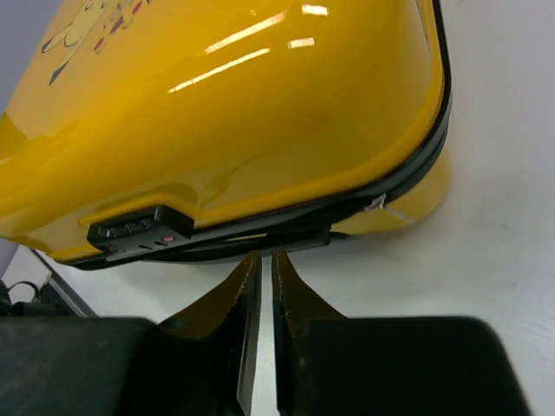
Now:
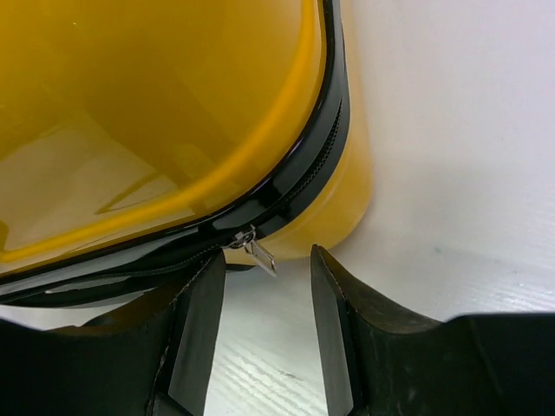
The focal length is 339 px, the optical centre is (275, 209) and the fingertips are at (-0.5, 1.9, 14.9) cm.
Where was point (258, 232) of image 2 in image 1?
[388, 198]
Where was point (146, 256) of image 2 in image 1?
[305, 214]
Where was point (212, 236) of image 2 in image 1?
[358, 200]
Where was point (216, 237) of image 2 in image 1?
[361, 201]
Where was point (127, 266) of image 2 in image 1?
[287, 222]
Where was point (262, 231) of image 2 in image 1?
[391, 196]
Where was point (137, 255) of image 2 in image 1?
[298, 214]
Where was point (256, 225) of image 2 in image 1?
[387, 193]
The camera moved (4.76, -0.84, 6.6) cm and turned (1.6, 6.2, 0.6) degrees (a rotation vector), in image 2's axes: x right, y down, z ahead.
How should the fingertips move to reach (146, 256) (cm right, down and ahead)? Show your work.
Same point in image 1: (305, 214)
Lens distortion: small
Corrected for the turn = (305, 214) rotated by (-1.6, -6.2, -0.6) degrees = (268, 223)
Disparity in x = 268 - 146 = 122 px
Pixels from centre = 268 - 275 = -7 px
Depth = (focal length * move right - pixels from centre * move ahead) / disparity = (339 * 4.76 - (-7) * 6.6) / 122 = (1613.64 - (-46.2)) / 122 = 1659.84 / 122 = 13.6 cm
Right of the camera = (x - centre x) * depth / focal length = (146 - 275) * 13.6 / 339 = -5.2 cm
Down from the camera = (y - centre y) * depth / focal length = (256 - 209) * 13.6 / 339 = 1.9 cm
Offset = (right, down, depth) - fingertips = (-5.2, 1.9, 13.6) - (-0.5, 1.9, 14.9) = (-4.7, 0.0, -1.3) cm
Between the fingers? maybe
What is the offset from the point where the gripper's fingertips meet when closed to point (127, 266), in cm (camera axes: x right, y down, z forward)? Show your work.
Same point in image 1: (287, 222)
Lens distortion: small
Corrected for the turn = (287, 222) rotated by (-1.6, -6.2, -0.6) degrees = (250, 232)
Disparity in x = 250 - 127 = 123 px
Pixels from centre = 250 - 275 = -25 px
Depth = (focal length * move right - pixels from centre * move ahead) / disparity = (339 * 4.76 - (-25) * 6.6) / 123 = (1613.64 - (-165)) / 123 = 1778.64 / 123 = 14.5 cm
Right of the camera = (x - centre x) * depth / focal length = (127 - 275) * 14.5 / 339 = -6.3 cm
Down from the camera = (y - centre y) * depth / focal length = (266 - 209) * 14.5 / 339 = 2.4 cm
Offset = (right, down, depth) - fingertips = (-6.3, 2.4, 14.5) - (-0.5, 1.9, 14.9) = (-5.8, 0.5, -0.4) cm
Between the fingers? no
